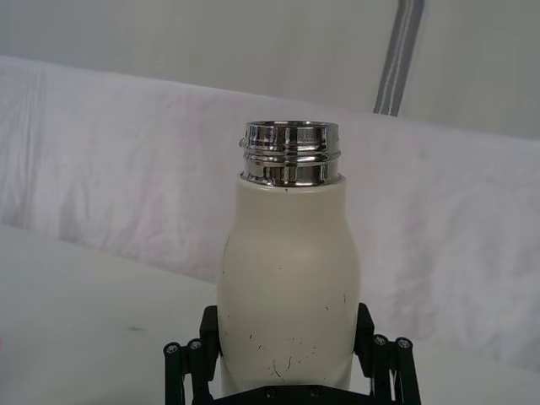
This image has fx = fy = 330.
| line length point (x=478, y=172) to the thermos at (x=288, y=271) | 46.6 centimetres |
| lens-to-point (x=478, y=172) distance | 48.3 centimetres |
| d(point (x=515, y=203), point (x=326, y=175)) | 47.9 centimetres |
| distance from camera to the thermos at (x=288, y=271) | 12.9 centimetres |
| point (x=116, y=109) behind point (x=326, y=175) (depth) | 46.6 centimetres |
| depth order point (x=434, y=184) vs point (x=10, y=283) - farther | Point (x=434, y=184) |
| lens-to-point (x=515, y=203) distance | 47.6 centimetres |
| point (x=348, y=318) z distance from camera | 14.5 centimetres |
